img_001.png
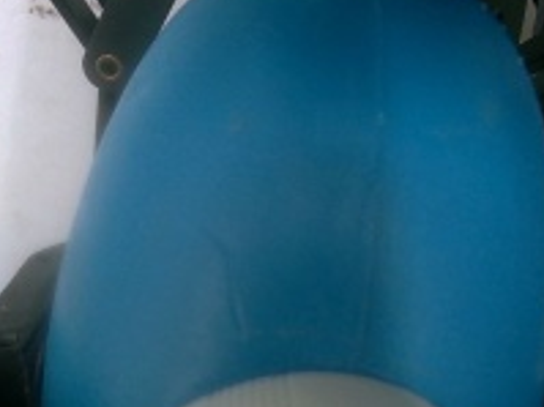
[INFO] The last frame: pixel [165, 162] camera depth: 7.0 centimeters
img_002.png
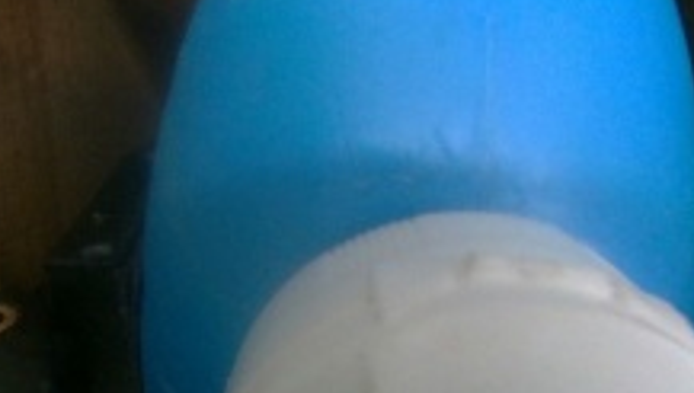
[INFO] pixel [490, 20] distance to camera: 6.9 centimeters
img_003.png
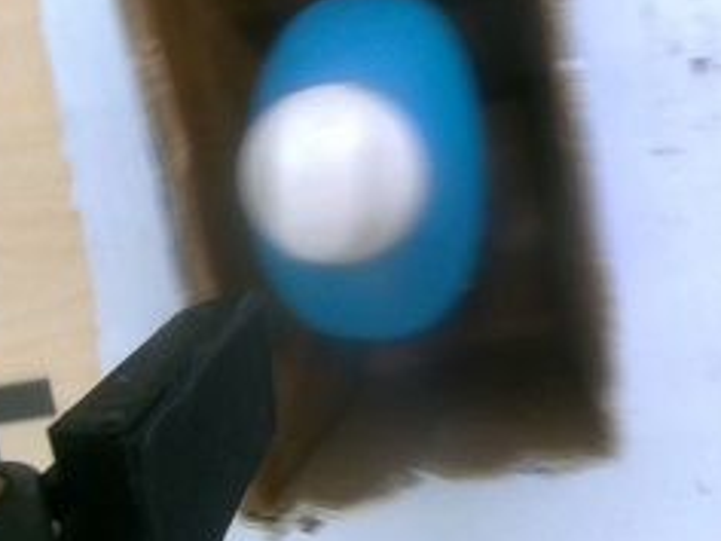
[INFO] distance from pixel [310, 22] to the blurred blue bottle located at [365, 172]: 5.4 centimeters
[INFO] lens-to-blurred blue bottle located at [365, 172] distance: 12.1 centimeters
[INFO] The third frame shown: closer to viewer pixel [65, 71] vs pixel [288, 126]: Pixel [288, 126]
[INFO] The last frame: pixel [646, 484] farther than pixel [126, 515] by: 23.6 centimeters
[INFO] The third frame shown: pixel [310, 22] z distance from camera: 15.6 centimeters
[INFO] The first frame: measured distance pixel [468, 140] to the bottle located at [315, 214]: 2.0 centimeters
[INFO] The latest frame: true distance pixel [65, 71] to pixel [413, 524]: 28.7 centimeters
